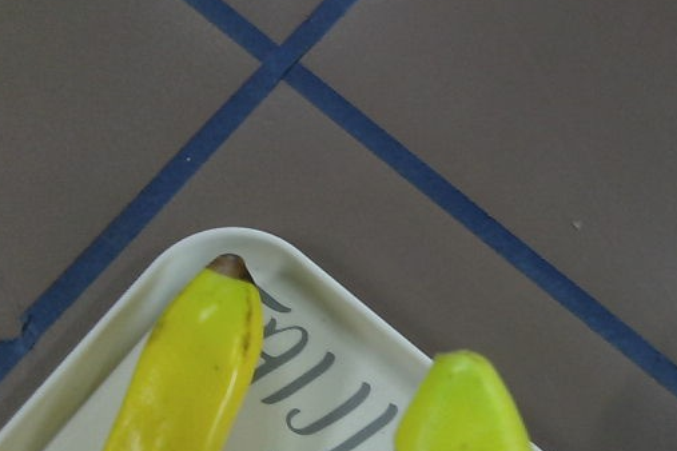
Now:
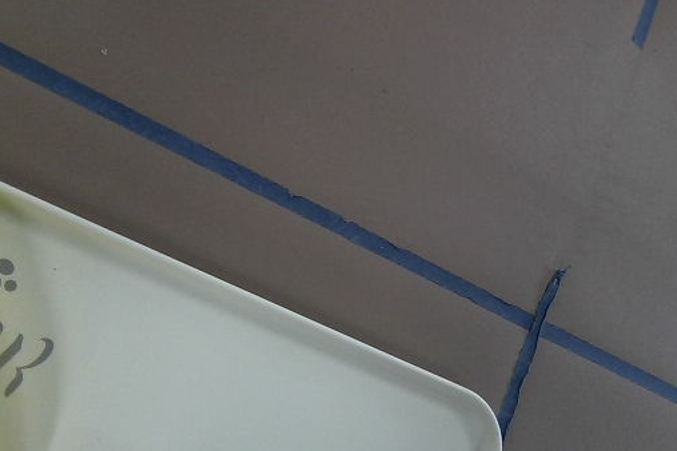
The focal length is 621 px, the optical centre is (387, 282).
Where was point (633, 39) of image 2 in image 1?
out of view
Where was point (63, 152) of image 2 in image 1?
[509, 340]
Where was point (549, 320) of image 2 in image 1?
out of view
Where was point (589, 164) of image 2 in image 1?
out of view
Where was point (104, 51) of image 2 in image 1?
[580, 224]
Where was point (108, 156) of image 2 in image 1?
[559, 355]
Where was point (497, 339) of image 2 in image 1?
out of view
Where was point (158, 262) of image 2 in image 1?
out of view
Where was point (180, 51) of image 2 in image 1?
[668, 236]
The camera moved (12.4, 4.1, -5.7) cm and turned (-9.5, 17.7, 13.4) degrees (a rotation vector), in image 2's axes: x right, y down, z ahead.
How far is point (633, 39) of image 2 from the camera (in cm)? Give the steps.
Match in image 1: out of view, so can't triangulate
Estimated depth ≈ 41.5 cm
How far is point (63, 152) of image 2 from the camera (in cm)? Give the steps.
Match in image 1: (509, 340)
Lens distortion: small
With the camera's turn undone = (509, 340) rotated by (9.5, -17.7, -13.4) degrees = (315, 230)
Shift in x = 315 - 63 = 252 px
Pixels from centre = 315 - 387 = -72 px
Depth = (focal length * move right - pixels from centre * move ahead) / shift = (621 * 12.4 - (-72) * (-5.7)) / 252 = (7700.4 - 410.4) / 252 = 7290 / 252 = 28.9 cm
